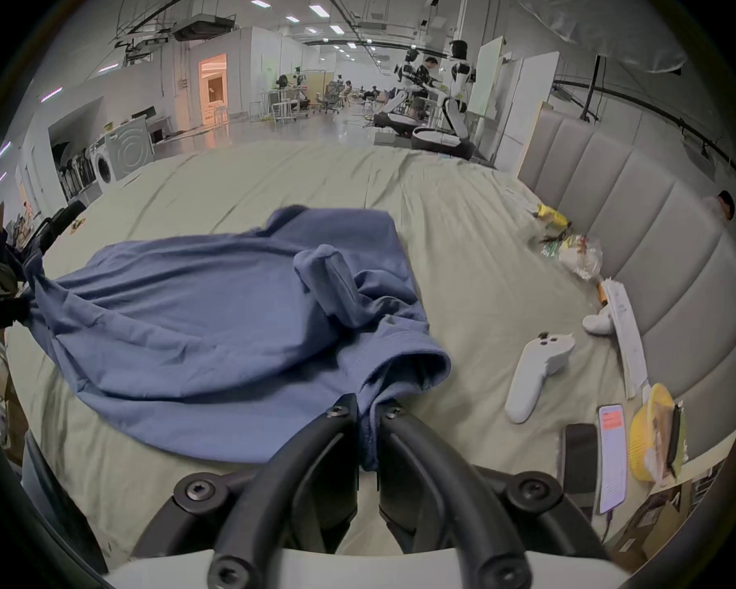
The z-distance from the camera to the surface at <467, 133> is 2.07 m.
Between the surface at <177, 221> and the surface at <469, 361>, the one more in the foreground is the surface at <469, 361>.
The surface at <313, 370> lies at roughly 0.19 m from the camera.
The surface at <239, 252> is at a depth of 0.28 m.
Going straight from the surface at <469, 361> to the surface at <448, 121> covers 2.85 m.
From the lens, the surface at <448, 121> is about 2.04 m away.
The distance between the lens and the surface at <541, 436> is 0.17 m.
